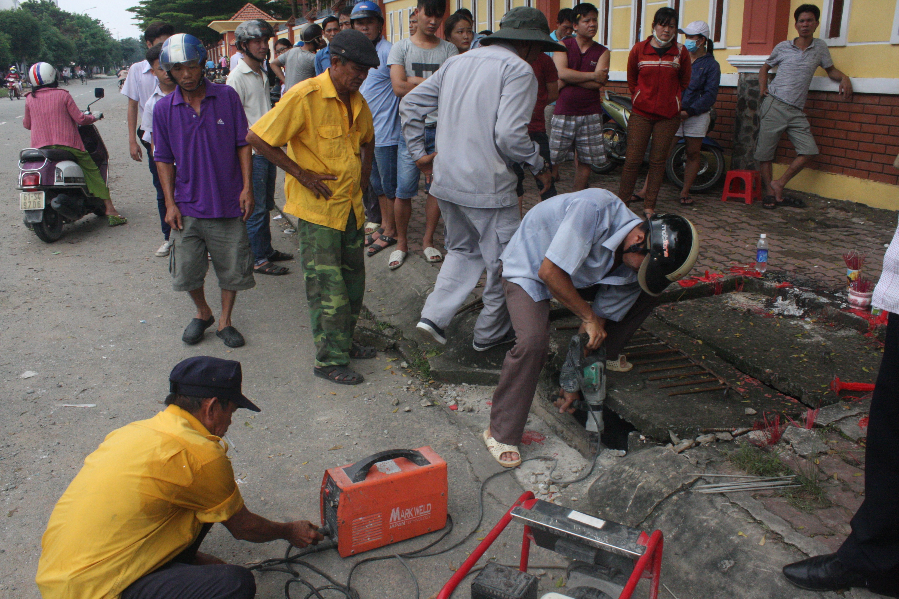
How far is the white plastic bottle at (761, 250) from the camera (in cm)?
495.3
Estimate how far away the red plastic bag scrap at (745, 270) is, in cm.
505.9
